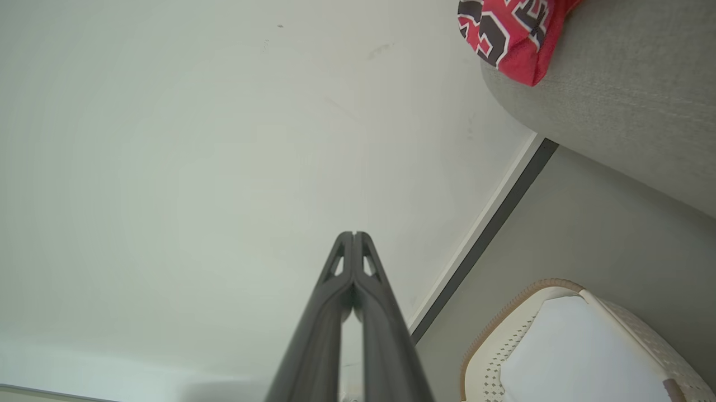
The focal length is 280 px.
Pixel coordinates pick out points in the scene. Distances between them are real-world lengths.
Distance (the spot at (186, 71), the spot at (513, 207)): 28.4 inches
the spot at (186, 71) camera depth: 17.6 inches
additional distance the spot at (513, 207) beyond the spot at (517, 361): 7.0 inches
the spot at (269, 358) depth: 34.1 inches
